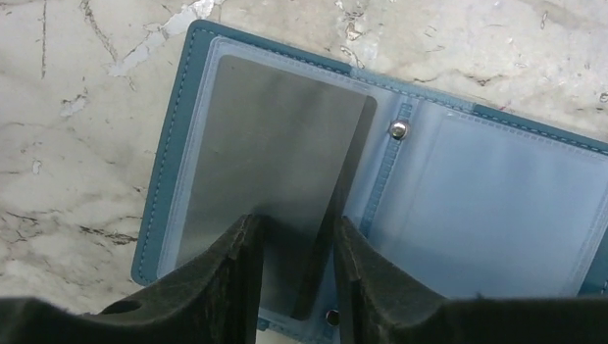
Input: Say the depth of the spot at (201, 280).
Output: ~0.087m
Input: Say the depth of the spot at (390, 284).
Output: ~0.085m
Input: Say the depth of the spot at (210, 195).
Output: ~0.161m
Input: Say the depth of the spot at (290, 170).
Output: ~0.154m
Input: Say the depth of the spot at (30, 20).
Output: ~0.163m
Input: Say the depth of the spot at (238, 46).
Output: ~0.151m
